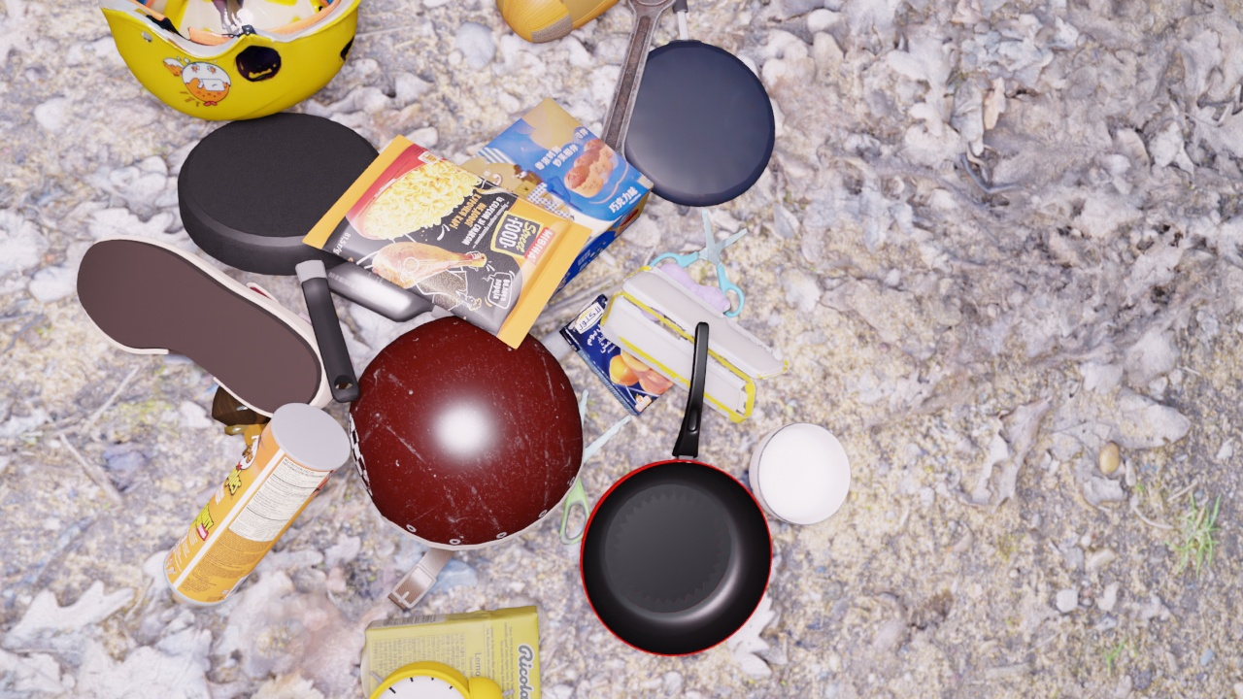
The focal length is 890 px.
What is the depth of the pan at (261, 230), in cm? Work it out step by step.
Edge pixels: (335, 122), (335, 400)
Physical size ≈ 26.6 cm
Size in pixels = 400 − 122 = 278 px
Depth = focal length × physical size ÷ size in pixels = 890 × 26.6 ÷ 278 = 85.2 cm
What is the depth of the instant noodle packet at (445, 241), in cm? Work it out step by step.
Edge pixels: (348, 186), (555, 290)
Physical size ≈ 22.0 cm
Size in pixels = √((555 − 348)² + (290 − 186)²) = 232 px
Depth = focal length × physical size ÷ size in pixels = 890 × 22.0 ÷ 232 = 84.4 cm
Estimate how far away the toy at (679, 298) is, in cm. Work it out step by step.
Edge pixels: (635, 273), (732, 332)
Physical size ≈ 12.9 cm
Size in pixels = √((732 − 635)² + (332 − 273)²) = 114 px
Depth = focal length × physical size ÷ size in pixels = 890 × 12.9 ÷ 114 = 100.7 cm
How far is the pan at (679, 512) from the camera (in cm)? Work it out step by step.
Edge pixels: (702, 321), (656, 654)
Physical size ≈ 36.2 cm
Size in pixels = √((702 − 656)² + (654 − 321)²) = 336 px
Depth = focal length × physical size ÷ size in pixels = 890 × 36.2 ÷ 336 = 95.9 cm
